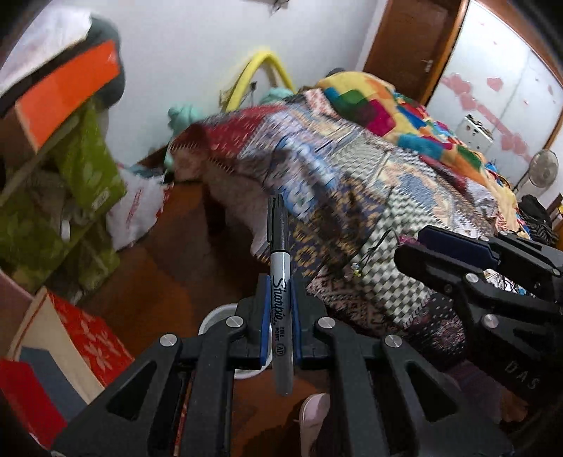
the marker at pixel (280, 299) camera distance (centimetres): 10.9
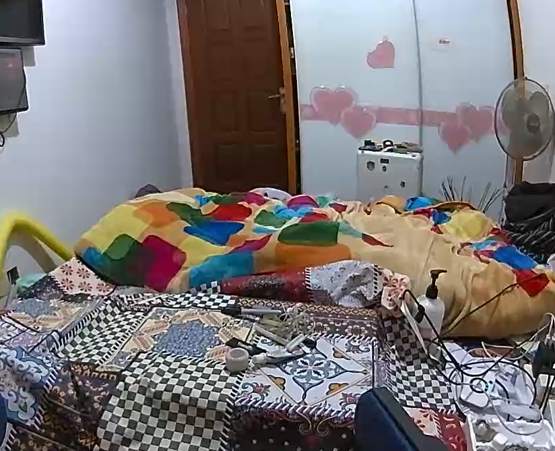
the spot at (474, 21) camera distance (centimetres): 222.2
